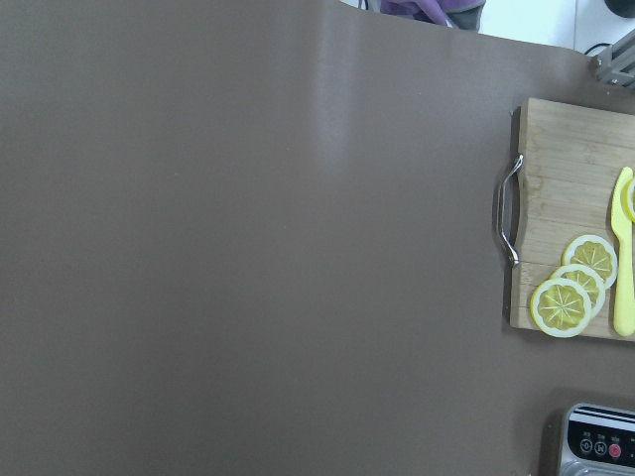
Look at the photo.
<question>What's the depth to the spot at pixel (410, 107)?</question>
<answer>Approximately 48.3 cm.</answer>
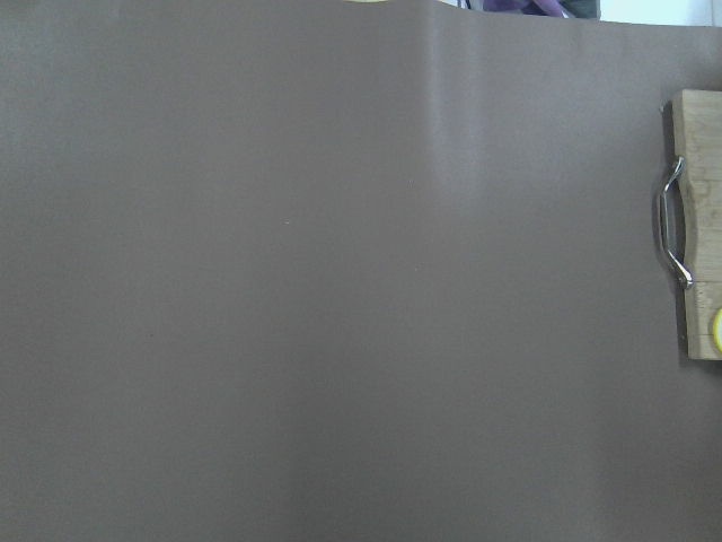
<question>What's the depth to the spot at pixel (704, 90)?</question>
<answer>Approximately 46.7 cm.</answer>
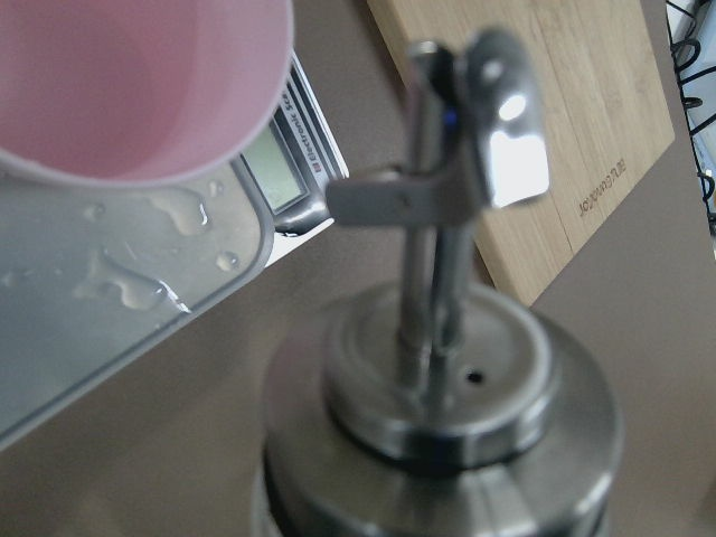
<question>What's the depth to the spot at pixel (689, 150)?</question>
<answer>Approximately 49.0 cm.</answer>
